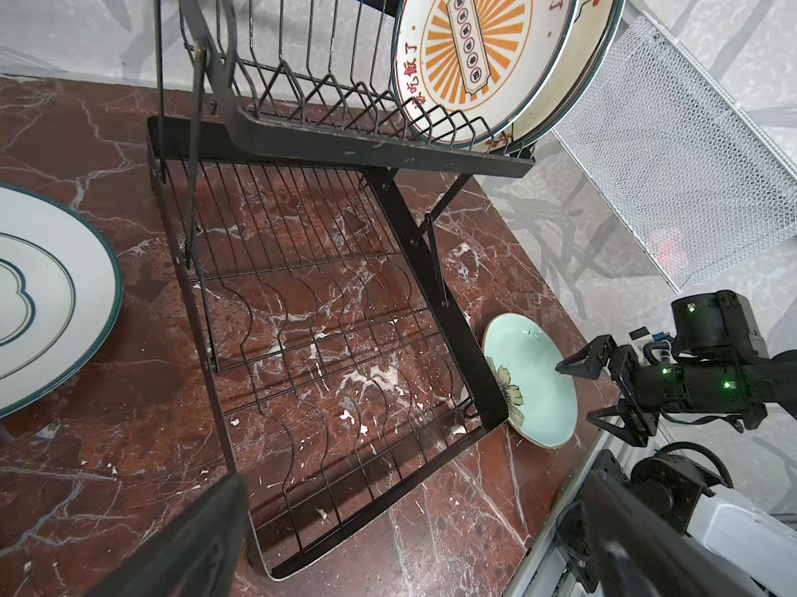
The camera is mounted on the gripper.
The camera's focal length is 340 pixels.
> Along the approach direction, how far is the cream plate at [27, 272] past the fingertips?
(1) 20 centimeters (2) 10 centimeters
1
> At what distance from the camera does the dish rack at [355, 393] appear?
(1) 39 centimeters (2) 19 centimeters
1
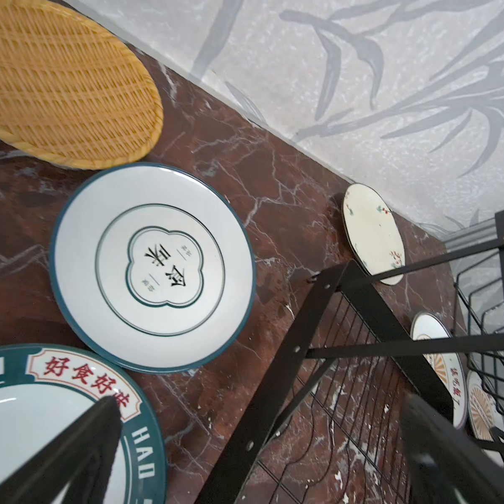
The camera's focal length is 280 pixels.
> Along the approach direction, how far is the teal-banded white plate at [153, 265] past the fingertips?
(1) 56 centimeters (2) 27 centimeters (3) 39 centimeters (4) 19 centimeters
4
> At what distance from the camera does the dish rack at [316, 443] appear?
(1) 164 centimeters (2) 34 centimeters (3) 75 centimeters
2
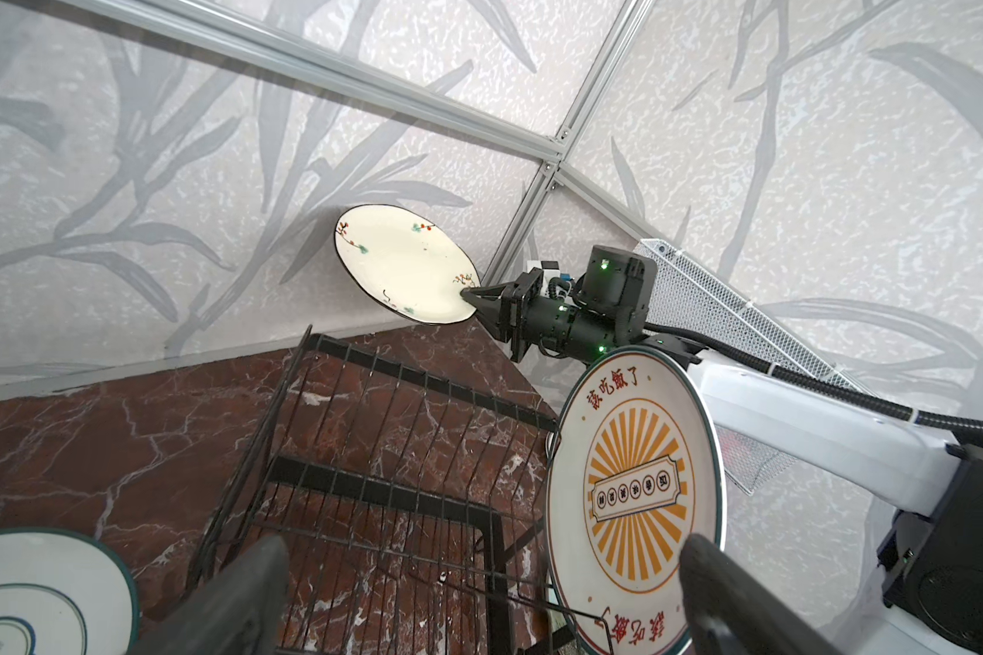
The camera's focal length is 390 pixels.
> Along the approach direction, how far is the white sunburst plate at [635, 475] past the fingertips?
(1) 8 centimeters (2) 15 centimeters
2
